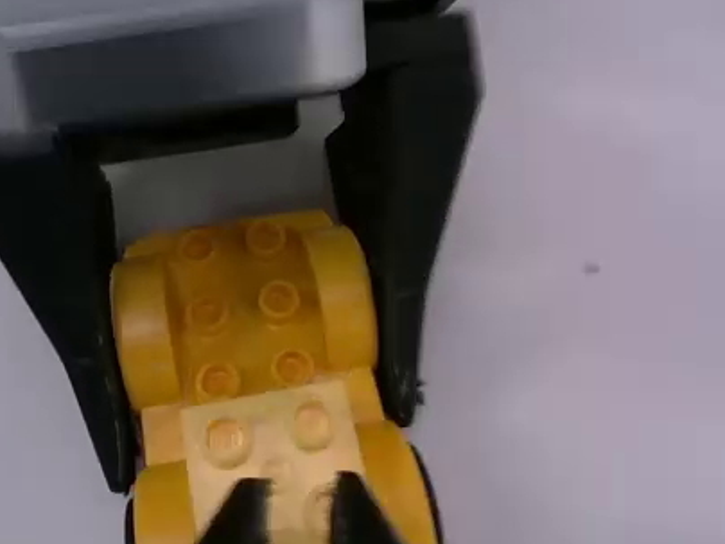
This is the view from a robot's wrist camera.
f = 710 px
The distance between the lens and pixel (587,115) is 21.1cm.
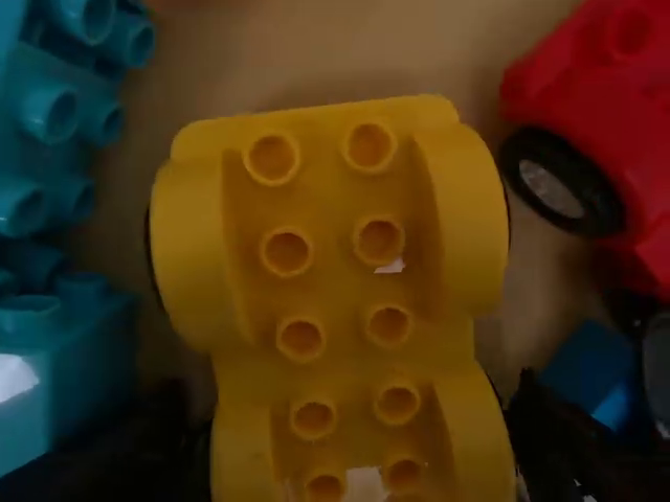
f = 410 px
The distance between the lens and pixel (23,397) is 6.3cm.
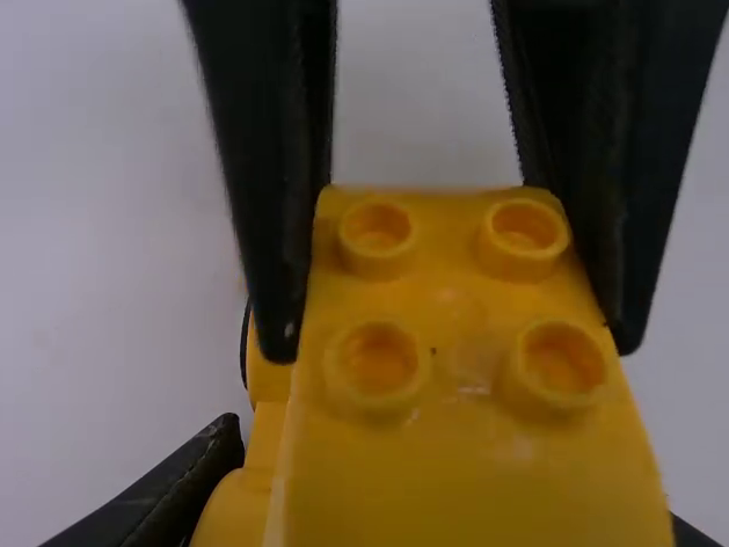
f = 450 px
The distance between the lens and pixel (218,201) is 13.9cm.
